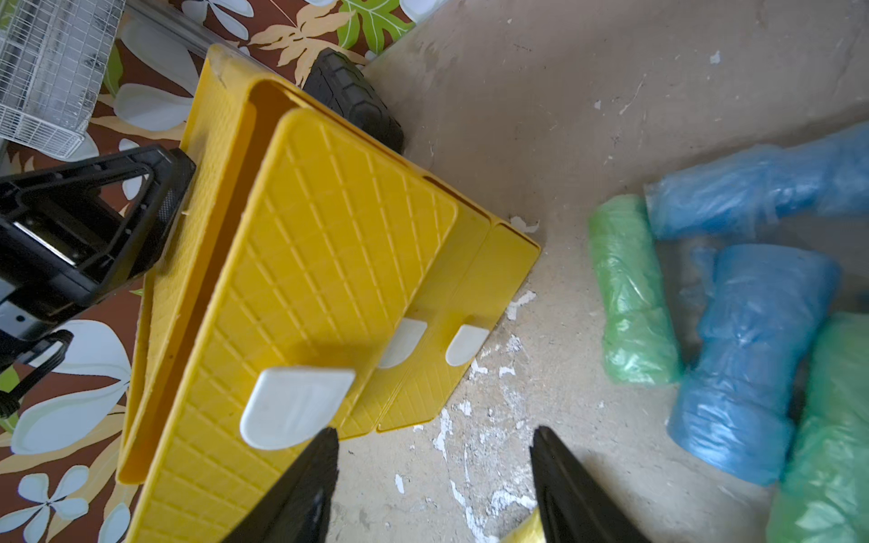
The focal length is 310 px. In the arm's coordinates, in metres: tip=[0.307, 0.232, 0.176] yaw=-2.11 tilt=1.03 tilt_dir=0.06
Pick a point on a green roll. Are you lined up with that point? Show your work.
Green roll: pixel (641, 347)
Where the gripper would land if lowered vertically: (600, 410)
Error right in the image ≈ 0.036 m
Error up in the image ≈ 0.035 m
Image right, in the arm's axes = (cos(yaw), sin(yaw)) = (cos(-2.11), sin(-2.11)) = (-0.513, -0.858)
Image up, in the arm's axes = (-sin(yaw), cos(yaw)) = (0.858, -0.513)
Move = error right × image right + error up × image up = 0.036 × (-0.513, -0.858) + 0.035 × (0.858, -0.513) = (0.012, -0.049) m
Goal = tip + move = (0.307, 0.232) + (0.012, -0.049) = (0.319, 0.183) m
Distance to move = √(0.012² + (-0.049)²) = 0.050 m
Lined up (within 0.02 m)? 0.050 ≥ 0.02, so no
